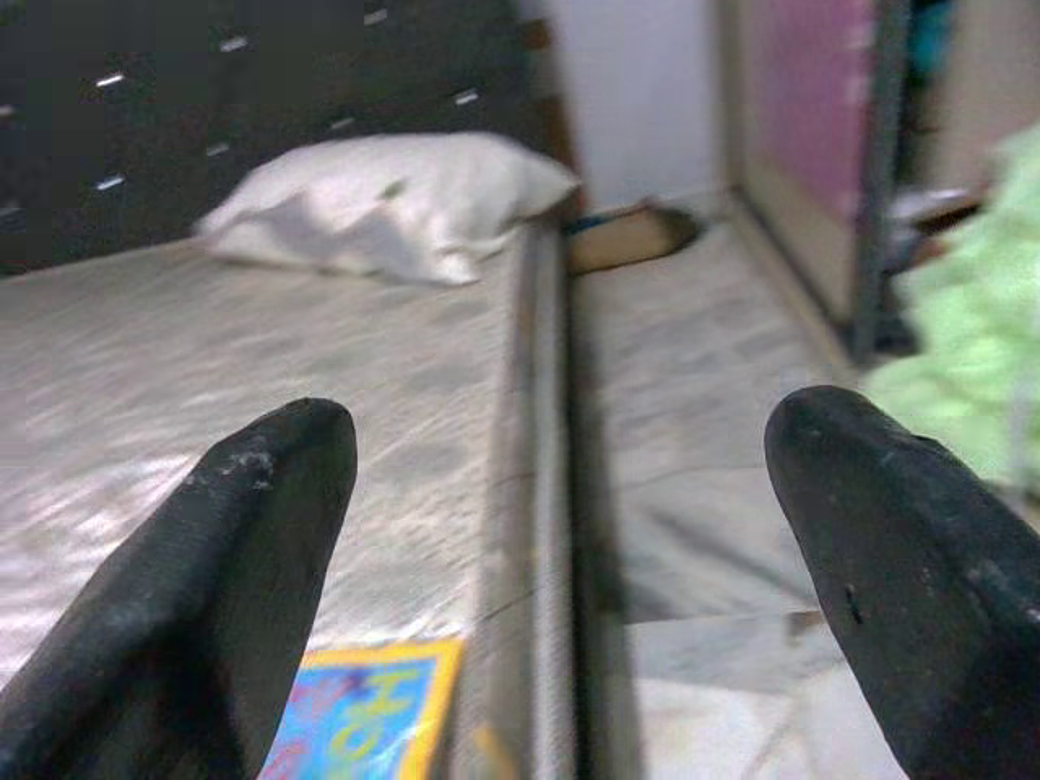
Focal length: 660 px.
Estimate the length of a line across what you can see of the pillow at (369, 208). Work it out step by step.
Real size ≈ 61.3 cm
Edge pixels: (216, 208), (550, 208)
Apparent size = 550 − 216 = 334 px
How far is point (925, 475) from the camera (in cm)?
6.8
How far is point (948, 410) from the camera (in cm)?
75.3
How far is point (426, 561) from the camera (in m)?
0.529
